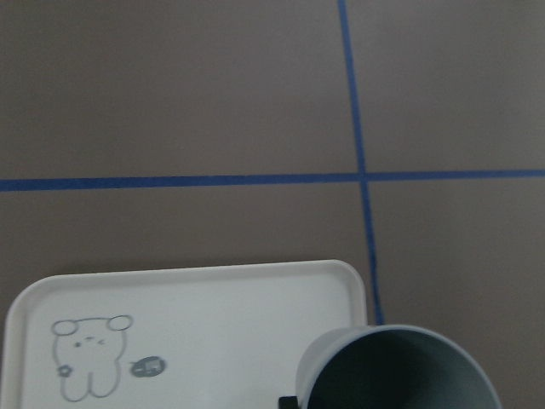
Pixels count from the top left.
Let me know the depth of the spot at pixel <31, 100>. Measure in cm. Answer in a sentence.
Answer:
The distance between the lens and the spot at pixel <31, 100> is 34.6 centimeters.
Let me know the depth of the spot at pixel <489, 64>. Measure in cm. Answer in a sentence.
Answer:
From the lens, the spot at pixel <489, 64> is about 53.2 centimeters away.
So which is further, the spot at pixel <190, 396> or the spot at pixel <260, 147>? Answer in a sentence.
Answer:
When the spot at pixel <190, 396> and the spot at pixel <260, 147> are compared by camera distance, the farther is the spot at pixel <260, 147>.
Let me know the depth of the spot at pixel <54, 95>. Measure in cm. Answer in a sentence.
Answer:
From where the picture was taken, the spot at pixel <54, 95> is about 35.3 centimeters away.
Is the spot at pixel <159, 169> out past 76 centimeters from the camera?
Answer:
No
